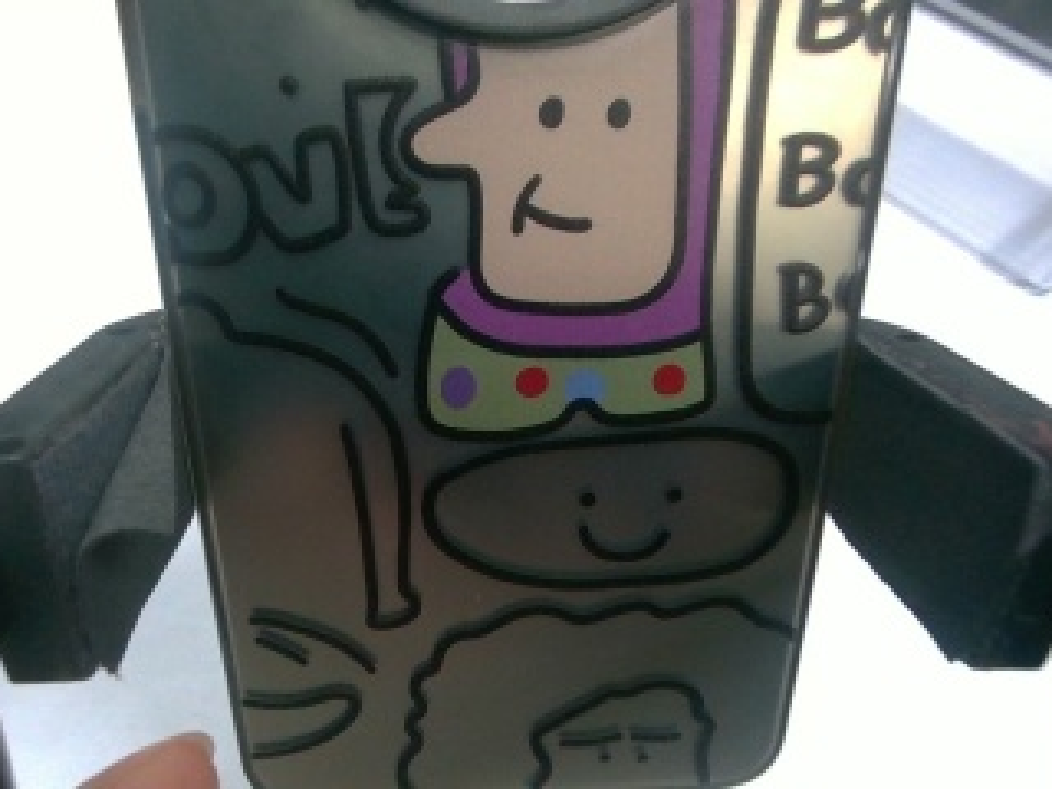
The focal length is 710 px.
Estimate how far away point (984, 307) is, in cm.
27.2
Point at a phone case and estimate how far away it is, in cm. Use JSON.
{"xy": [501, 409], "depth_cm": 7.1}
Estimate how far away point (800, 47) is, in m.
0.063
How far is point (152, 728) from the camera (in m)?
0.135
